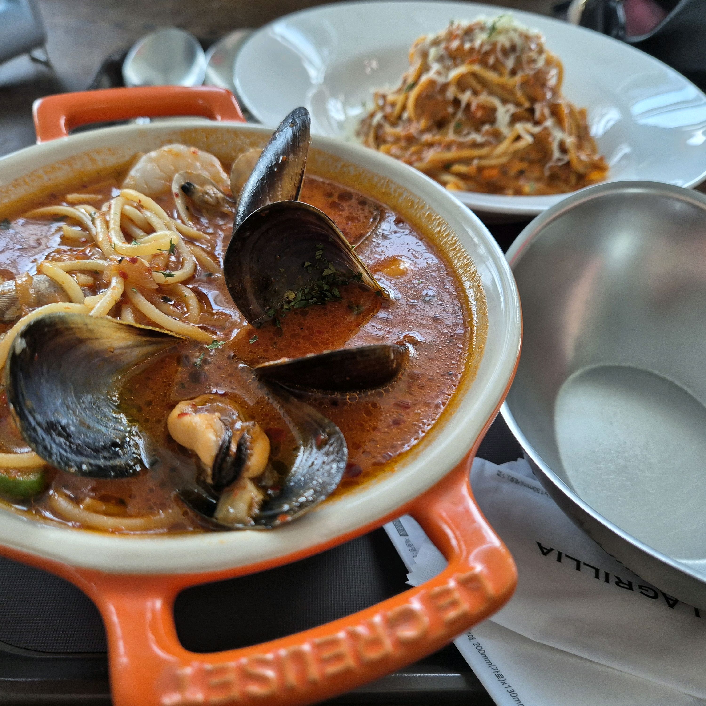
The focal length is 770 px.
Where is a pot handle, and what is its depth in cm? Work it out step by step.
Location: (130, 107)
Edge pixels: (34, 114), (234, 97)
Span in the image = √((234 - 34)² + (114 - 97)²) = 201 px
Physical span ≈ 8.3 cm
Distance = focal length · physical span / span in the image = 770 · 8.3 / 201 = 31.8 cm
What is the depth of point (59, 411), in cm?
22.3
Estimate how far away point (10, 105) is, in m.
0.460
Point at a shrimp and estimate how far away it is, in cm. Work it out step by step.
Location: (171, 164)
Edge pixels: (126, 177), (220, 163)
Span in the image = √((220 - 126)² + (177 - 163)²) = 95 px
Physical span ≈ 3.9 cm
Distance = focal length · physical span / span in the image = 770 · 3.9 / 95 = 31.6 cm
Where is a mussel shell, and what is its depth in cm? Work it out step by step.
Location: (80, 390)
Edge pixels: (69, 313), (92, 476)
Span in the image = √((92 - 69)² + (476 - 313)²) = 165 px
Physical span ≈ 4.9 cm
Distance = focal length · physical span / span in the image = 770 · 4.9 / 165 = 22.9 cm
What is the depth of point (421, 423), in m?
0.246
